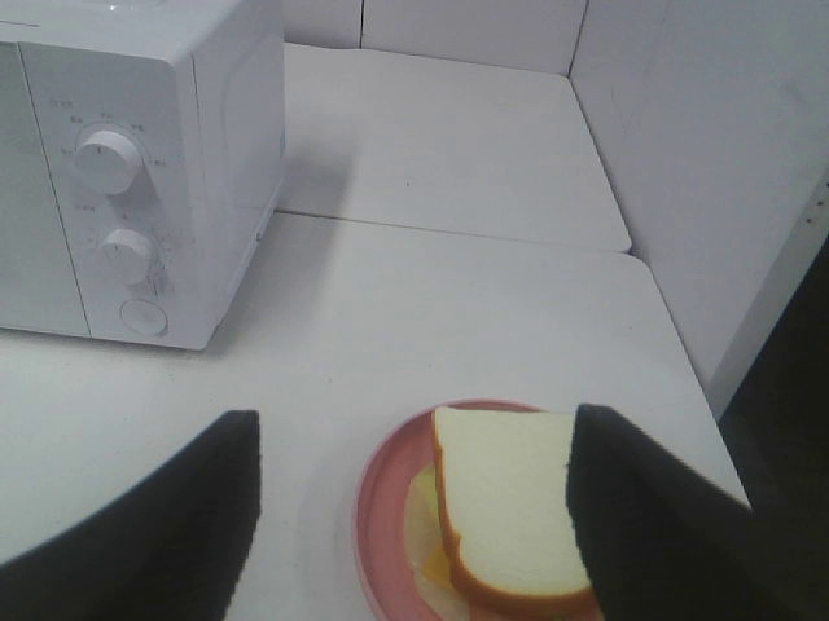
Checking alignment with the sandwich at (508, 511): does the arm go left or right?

right

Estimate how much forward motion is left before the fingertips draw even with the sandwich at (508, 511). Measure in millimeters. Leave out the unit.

208

